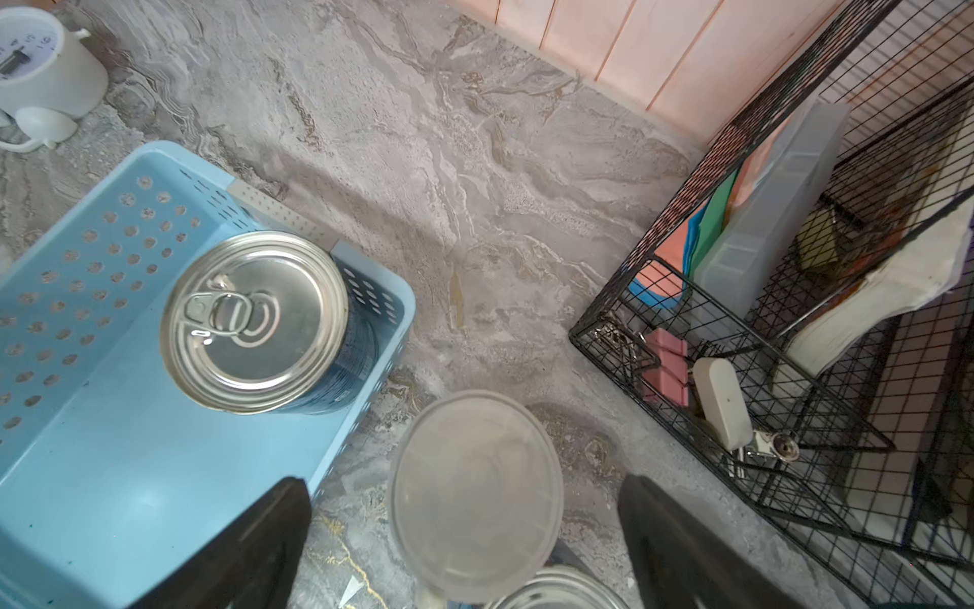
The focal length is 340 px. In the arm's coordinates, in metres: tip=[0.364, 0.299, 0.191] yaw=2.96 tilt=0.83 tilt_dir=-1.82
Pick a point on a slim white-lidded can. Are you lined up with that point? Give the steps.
Slim white-lidded can: pixel (478, 496)
Going straight down, the gripper lands at: (466, 481)
Error right in the picture ≈ 0.005 m
Error up in the picture ≈ -0.005 m
Picture right, in the arm's axes = (cos(yaw), sin(yaw)) = (cos(2.96), sin(2.96)) = (-0.984, 0.181)
Picture up, in the arm's axes = (-sin(yaw), cos(yaw)) = (-0.181, -0.984)
Move = error right × picture right + error up × picture up = 0.005 × (-0.984, 0.181) + (-0.005) × (-0.181, -0.984) = (-0.004, 0.006) m
Goal = tip + move = (0.364, 0.299) + (-0.004, 0.006) = (0.360, 0.305) m
Distance to move = √((-0.004)² + 0.006²) = 0.007 m
Lined up (within 0.02 m)? 0.007 < 0.02, so yes
